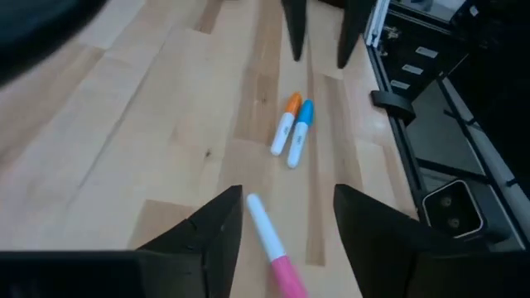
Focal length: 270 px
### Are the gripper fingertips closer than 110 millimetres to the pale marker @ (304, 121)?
No

